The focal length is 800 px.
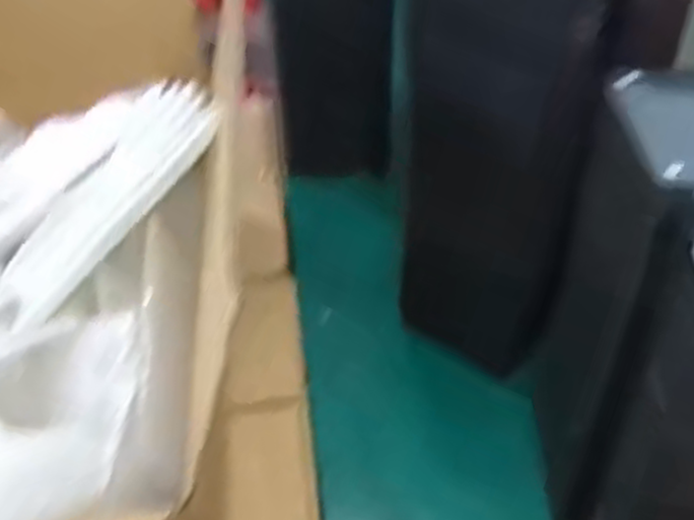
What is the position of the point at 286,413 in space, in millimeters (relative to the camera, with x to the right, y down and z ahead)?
(-48, 129, 672)

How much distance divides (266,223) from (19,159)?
30.4 centimetres

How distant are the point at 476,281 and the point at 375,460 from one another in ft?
0.531

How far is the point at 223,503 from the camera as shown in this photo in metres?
0.592

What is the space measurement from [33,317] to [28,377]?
0.036 m

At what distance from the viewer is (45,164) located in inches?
21.33

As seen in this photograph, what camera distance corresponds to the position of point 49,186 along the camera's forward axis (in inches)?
21.49

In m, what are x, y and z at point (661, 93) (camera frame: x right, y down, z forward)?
(0.166, -0.087, 0.412)

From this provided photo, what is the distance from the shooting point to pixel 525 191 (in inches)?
21.52

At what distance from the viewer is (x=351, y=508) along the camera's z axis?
582 millimetres

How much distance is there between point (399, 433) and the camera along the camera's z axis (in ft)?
2.109

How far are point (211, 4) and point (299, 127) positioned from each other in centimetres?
196.2

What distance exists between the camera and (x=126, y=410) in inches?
17.74

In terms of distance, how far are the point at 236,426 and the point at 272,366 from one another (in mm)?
74

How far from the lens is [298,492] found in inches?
24.79

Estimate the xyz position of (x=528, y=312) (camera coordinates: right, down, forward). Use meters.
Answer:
(0.137, 0.040, 0.589)

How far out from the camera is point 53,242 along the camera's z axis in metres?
0.554
